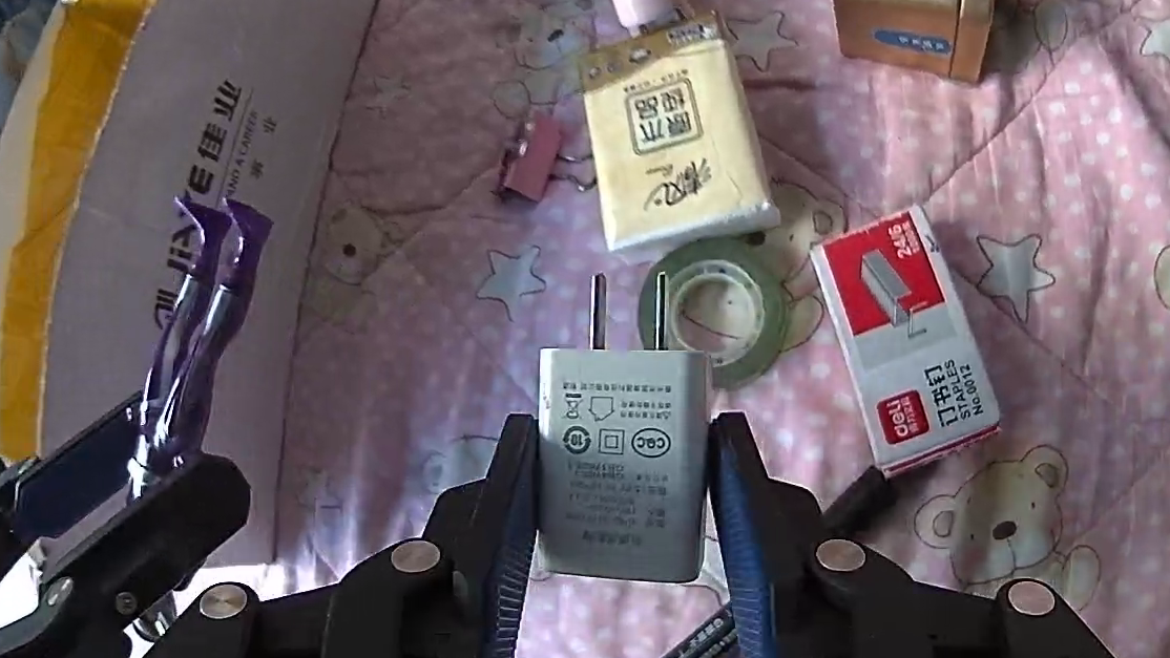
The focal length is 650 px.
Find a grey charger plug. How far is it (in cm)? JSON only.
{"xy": [624, 420], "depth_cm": 10.8}
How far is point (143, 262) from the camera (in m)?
0.194
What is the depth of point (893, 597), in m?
0.067
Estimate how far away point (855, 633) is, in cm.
6.2
